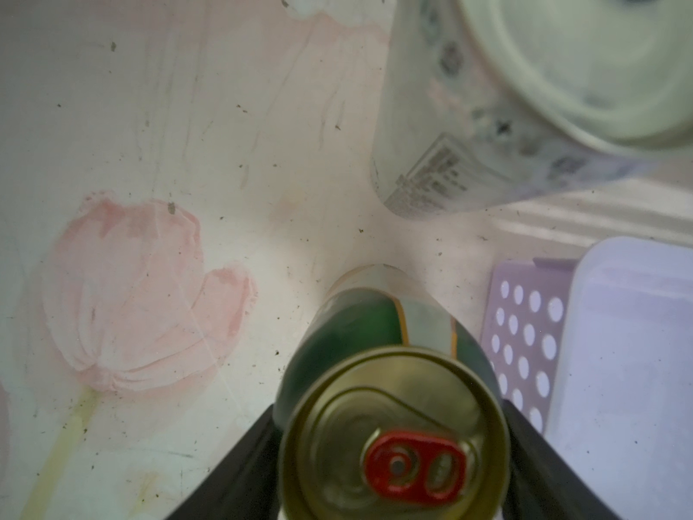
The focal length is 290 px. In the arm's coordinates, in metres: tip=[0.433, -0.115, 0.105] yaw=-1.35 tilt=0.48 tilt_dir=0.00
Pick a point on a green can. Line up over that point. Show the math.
Green can: at (390, 419)
Where the gripper would land: (389, 418)
Error right in the image ≈ -0.003 m
Error up in the image ≈ 0.016 m
Image right, in the arm's axes = (cos(yaw), sin(yaw)) = (cos(-1.35), sin(-1.35)) = (0.219, -0.976)
Image up, in the arm's axes = (-sin(yaw), cos(yaw)) = (0.976, 0.219)
Move = error right × image right + error up × image up = -0.003 × (0.219, -0.976) + 0.016 × (0.976, 0.219) = (0.015, 0.006) m
Target = tip + move = (0.433, -0.115) + (0.015, 0.006) = (0.448, -0.109) m
Length of the move = √(0.015² + 0.006²) = 0.016 m
Lined up before the move (within 0.02 m)? 0.016 < 0.02, so yes
